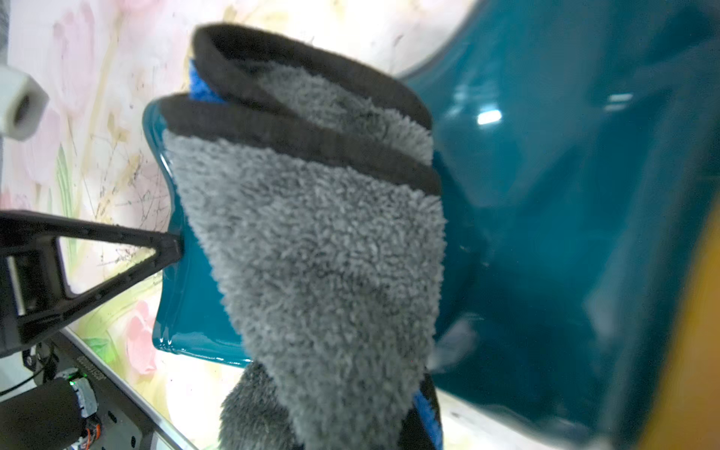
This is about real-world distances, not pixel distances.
Query: I'm wondering how far the spot at (143, 423) is from the spot at (533, 145). Roughly is fine.
Result: 36 cm or so.
Query: Estimate how far from the lens the spot at (396, 59) is. Roughly is fine.
Result: It's 14 cm away.
Query: In this picture, how far from the camera is the spot at (465, 15)? Roughly is fine.
Result: 13 cm or so.
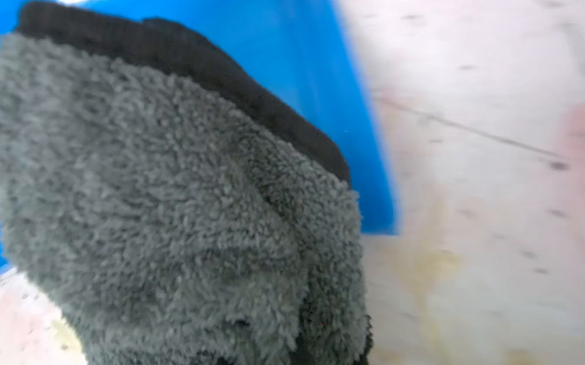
Query: I'm wondering how far the spot at (107, 283) is from the spot at (461, 221). Roughly is fine.
Result: 11 cm or so.
Query: Estimate how far from the lens the spot at (351, 42) is. Roughly is fine.
Result: It's 11 cm away.
Query: In this picture, how far from the camera is the spot at (564, 330)? Roughly is fine.
Result: 11 cm or so.
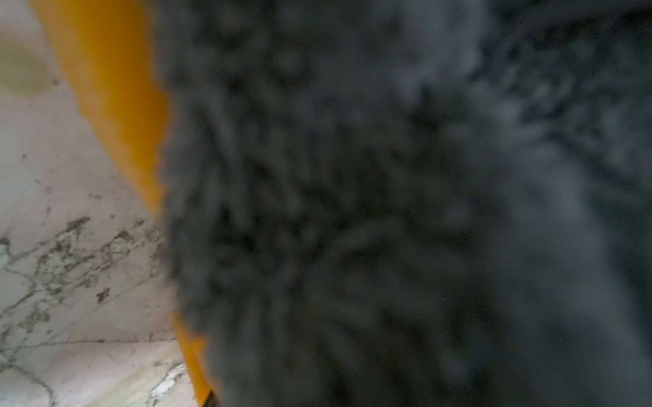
Query: I'm wondering how far the spot at (33, 121) is from the spot at (138, 317). Roughly is fine.
Result: 6 cm or so.
Query: Estimate how far from the lens the spot at (57, 149) is. Roughly is fine.
Result: It's 8 cm away.
Query: In this picture, how far from the camera is the spot at (112, 253)? Roughly is fine.
Result: 9 cm or so.
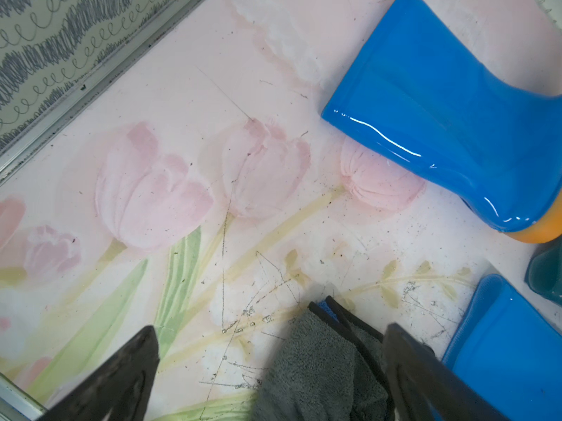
Query: I'm wondering how far the spot at (31, 38) is from the spot at (437, 273). Roughly is fine.
Result: 45 cm or so.
Query: Estimate how far from the lens the spot at (368, 88) is. Roughly is fine.
Result: It's 24 cm away.
Query: In this picture, how far from the camera is the spot at (175, 108)? Roughly is fine.
Result: 23 cm or so.
